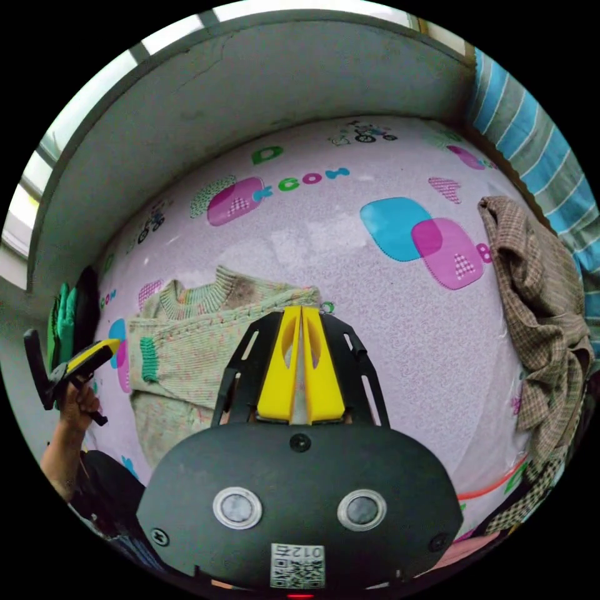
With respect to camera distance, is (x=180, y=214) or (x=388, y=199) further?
(x=180, y=214)

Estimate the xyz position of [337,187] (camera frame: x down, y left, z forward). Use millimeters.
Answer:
(-202, -64, 257)

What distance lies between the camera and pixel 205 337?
0.20m

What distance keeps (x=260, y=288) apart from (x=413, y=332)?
7.76 inches

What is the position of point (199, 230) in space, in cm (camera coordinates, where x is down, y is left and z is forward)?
(-14.6, 19.4, 29.0)

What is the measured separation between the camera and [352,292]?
207 mm

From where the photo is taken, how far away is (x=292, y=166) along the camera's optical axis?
0.29 metres

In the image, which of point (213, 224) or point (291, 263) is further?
point (213, 224)

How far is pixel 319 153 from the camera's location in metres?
0.29

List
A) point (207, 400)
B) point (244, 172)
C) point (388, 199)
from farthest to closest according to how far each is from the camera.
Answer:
point (244, 172), point (388, 199), point (207, 400)

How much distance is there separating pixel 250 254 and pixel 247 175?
0.718 ft

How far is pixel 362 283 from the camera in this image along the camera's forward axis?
207 mm

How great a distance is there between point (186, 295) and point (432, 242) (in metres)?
0.39

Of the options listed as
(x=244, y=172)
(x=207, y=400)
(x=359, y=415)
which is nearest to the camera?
(x=359, y=415)

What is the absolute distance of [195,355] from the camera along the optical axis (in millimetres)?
202

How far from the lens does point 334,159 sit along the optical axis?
0.28 meters

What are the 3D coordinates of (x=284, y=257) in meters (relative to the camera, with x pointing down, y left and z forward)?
(-0.068, 0.022, 0.237)

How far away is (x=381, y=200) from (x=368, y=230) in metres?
0.07

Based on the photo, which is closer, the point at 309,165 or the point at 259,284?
the point at 259,284

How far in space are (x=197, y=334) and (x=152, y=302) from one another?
146 millimetres

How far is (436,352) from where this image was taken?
0.17 meters

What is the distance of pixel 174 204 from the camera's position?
13.81 inches

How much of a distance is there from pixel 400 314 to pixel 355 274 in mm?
74
